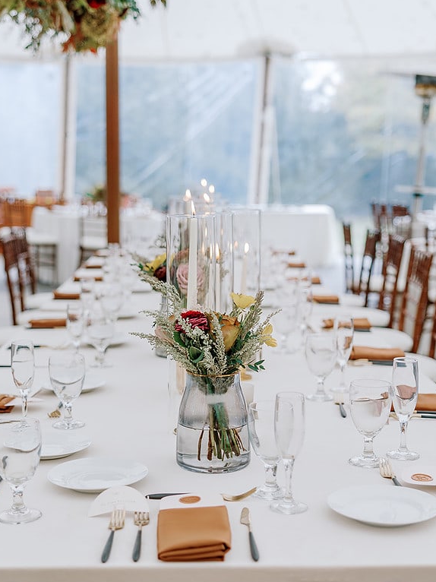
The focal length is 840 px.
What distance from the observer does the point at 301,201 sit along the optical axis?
11.8 m

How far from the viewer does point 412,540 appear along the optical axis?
146cm

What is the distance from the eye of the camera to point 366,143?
1163 centimetres

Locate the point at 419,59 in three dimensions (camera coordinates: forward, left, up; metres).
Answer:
(10.33, -2.48, 2.84)

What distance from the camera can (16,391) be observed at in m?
2.35

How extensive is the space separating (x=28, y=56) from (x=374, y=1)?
14.5ft

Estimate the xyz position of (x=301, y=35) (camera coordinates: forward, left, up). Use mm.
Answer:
(10033, -997, 3064)

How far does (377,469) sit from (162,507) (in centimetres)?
49

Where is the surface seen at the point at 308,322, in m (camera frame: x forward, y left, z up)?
(3.30, -0.36, -0.12)

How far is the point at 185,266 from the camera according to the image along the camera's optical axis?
245cm

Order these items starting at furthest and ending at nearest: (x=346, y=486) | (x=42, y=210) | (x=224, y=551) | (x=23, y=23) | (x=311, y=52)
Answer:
(x=311, y=52) > (x=42, y=210) > (x=23, y=23) > (x=346, y=486) > (x=224, y=551)

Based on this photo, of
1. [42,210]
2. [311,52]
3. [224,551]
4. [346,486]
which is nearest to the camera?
[224,551]

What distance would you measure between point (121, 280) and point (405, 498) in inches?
99.1

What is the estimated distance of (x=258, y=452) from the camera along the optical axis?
1.58m

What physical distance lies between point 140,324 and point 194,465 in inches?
61.9

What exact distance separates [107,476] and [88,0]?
2.19m

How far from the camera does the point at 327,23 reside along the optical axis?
9688 mm

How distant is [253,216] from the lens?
341cm

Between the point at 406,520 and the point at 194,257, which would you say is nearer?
the point at 406,520

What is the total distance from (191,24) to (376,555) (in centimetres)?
927

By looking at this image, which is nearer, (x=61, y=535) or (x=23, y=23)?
(x=61, y=535)

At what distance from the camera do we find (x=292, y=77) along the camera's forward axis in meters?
11.5

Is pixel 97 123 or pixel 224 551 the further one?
pixel 97 123
